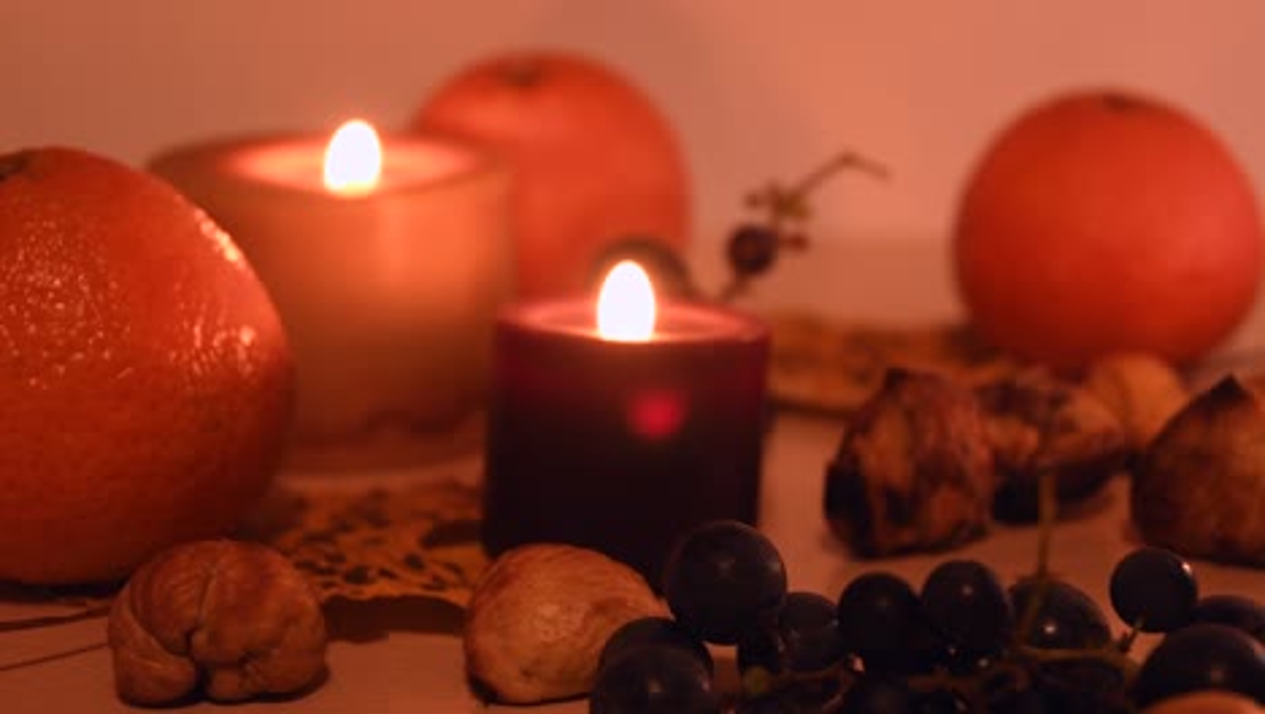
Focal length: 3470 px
distance camera the mandarin orange at x=568, y=158
(in centimetres) Leave out the unit.
71.8
distance camera the dark red candle at x=623, y=428
(in centimetres) Leave out the unit.
57.5
distance camera the small brown nut at x=214, y=626
(in centimetres) Leave out the unit.
52.0
distance camera the dark purple grape at x=723, y=580
(in centimetres) Leave out the unit.
51.1
